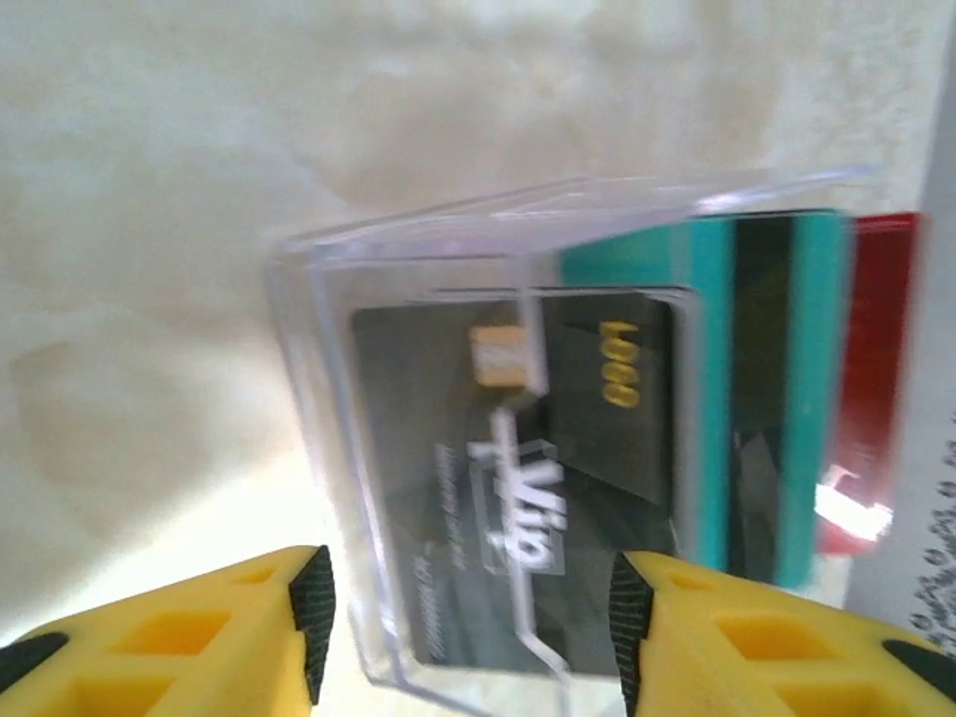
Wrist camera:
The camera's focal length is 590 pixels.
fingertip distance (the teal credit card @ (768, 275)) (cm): 7.9
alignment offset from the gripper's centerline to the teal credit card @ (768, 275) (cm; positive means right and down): 5.7, -3.8
